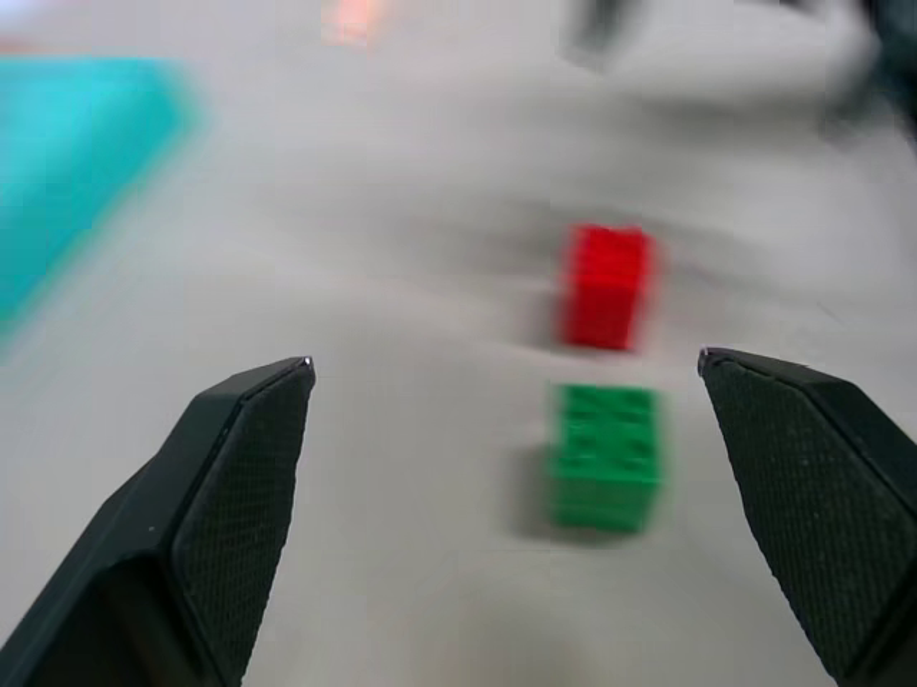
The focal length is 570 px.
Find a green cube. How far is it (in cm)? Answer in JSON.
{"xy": [606, 455], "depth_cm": 15.4}
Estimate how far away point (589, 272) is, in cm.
19.8
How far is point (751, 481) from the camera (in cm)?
8.4
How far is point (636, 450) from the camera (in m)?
0.153
